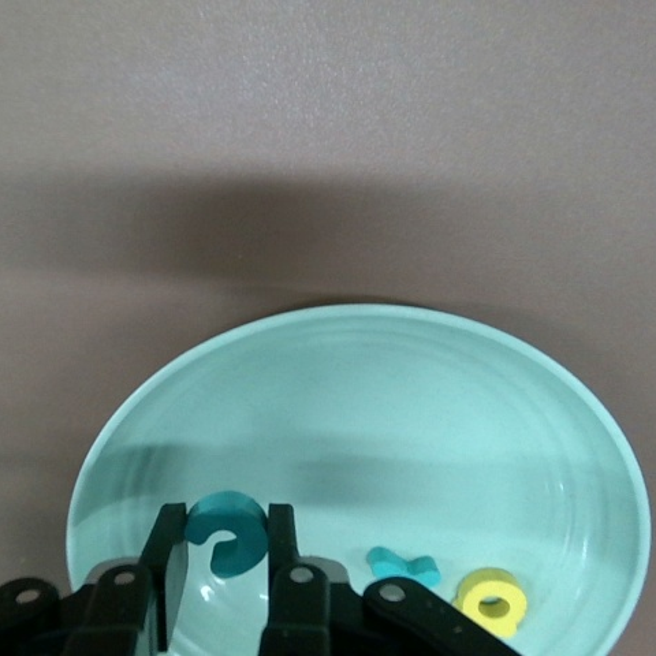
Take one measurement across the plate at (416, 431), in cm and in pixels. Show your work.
True span ≈ 17.4 cm
Opposite edges: (106, 426), (647, 508)
Span in the image = √((647 - 106)² + (508 - 426)²) = 547 px
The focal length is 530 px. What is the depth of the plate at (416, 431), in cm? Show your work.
Distance from the camera = focal length · true span / span in the image = 530 · 17.4 / 547 = 16.9 cm
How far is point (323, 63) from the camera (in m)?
0.155
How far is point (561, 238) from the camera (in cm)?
16.9
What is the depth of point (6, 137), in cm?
16.4
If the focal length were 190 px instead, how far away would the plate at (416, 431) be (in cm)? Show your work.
Distance from the camera = focal length · true span / span in the image = 190 · 17.4 / 547 = 6.0 cm
